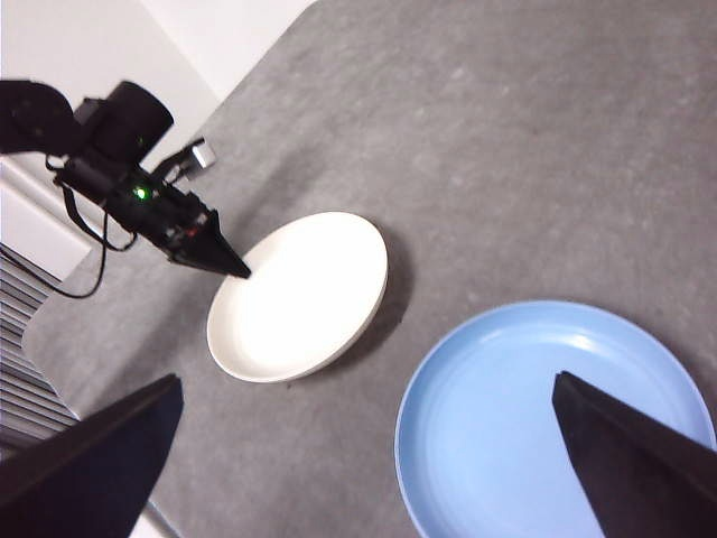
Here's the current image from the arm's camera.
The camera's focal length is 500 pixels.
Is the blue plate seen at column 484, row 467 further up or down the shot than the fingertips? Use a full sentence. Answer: The blue plate seen at column 484, row 467 is further down in the shot.
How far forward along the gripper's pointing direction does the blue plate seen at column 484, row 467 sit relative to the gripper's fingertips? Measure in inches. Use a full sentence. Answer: In the gripper's forward direction, the gap from the tips to the blue plate seen at column 484, row 467 measures 6.8 in.
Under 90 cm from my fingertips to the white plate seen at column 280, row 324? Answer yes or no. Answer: Yes
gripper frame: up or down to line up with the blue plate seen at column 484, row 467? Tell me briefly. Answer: The gripper should go down.
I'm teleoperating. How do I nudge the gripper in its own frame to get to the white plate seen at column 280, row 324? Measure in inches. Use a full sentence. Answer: Move the gripper 3.4 in to the left, 6.3 in down and 13.4 in forward.
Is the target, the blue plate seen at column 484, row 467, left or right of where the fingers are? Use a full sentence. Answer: To line up with the blue plate seen at column 484, row 467, the gripper must shift right.
